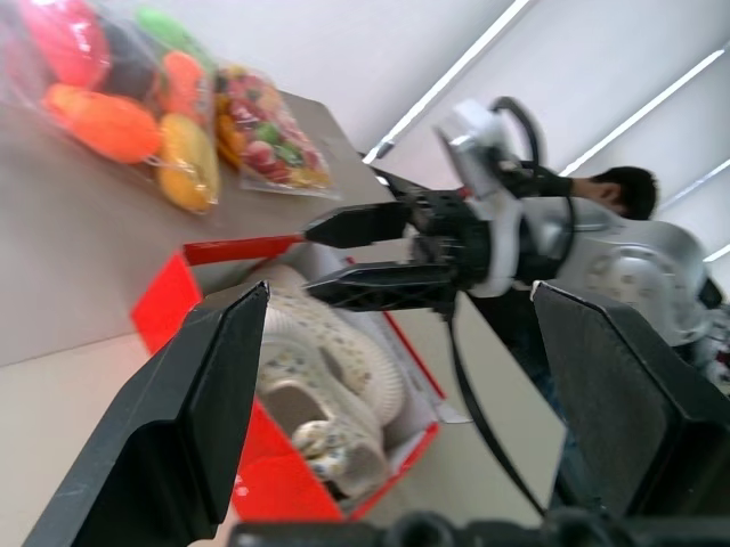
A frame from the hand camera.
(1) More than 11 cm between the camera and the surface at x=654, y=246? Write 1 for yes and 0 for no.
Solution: 1
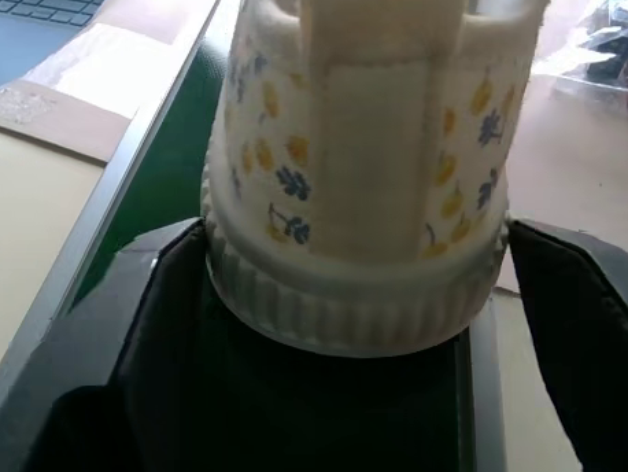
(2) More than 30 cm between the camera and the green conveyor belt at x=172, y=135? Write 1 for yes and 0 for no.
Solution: 0
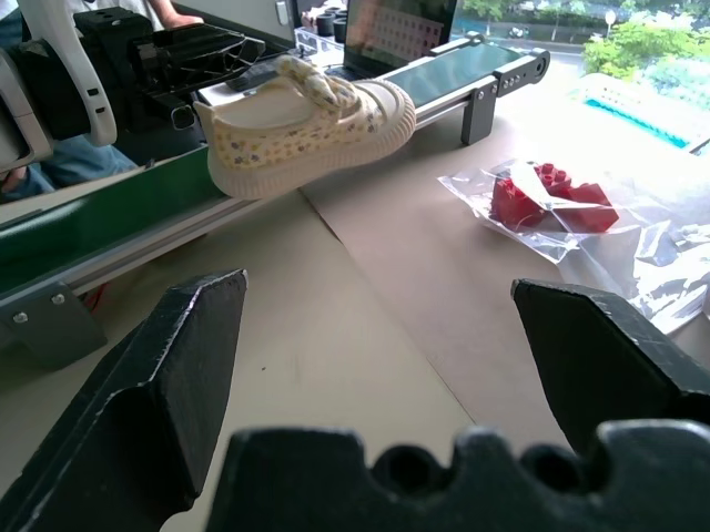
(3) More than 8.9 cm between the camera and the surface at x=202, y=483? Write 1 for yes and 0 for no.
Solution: 0
